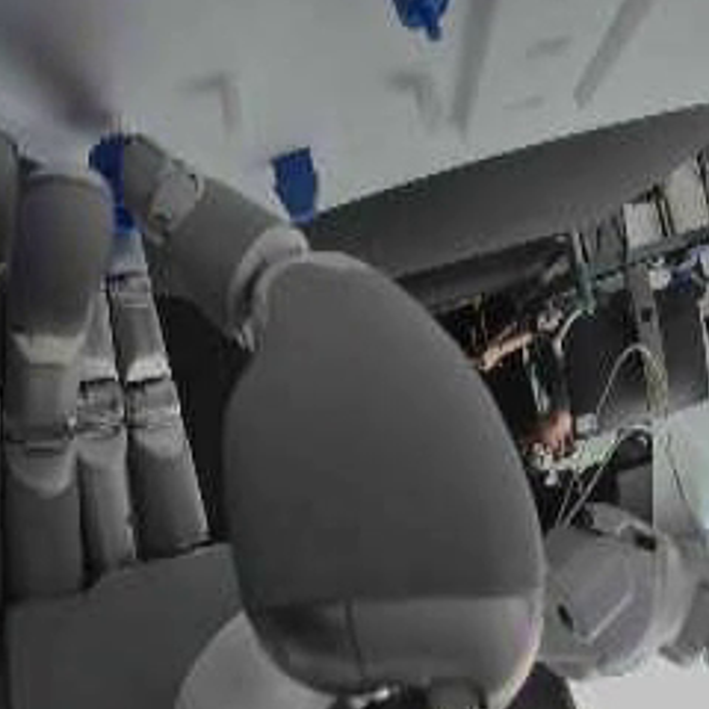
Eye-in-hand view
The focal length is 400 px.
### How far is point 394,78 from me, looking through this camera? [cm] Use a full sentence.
In camera coordinates, point 394,78 has a depth of 13.9 centimetres.

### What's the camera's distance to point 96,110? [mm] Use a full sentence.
Point 96,110 sits 99 millimetres from the camera.

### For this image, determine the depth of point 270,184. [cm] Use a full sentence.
The distance from the camera to point 270,184 is 19.6 centimetres.

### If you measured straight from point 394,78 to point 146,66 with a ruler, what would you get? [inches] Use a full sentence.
The segment joining point 394,78 and point 146,66 has a length of 3.5 inches.

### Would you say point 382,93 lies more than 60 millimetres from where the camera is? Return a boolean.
true

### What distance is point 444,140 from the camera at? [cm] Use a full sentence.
Point 444,140 has a depth from the camera of 20.1 centimetres.

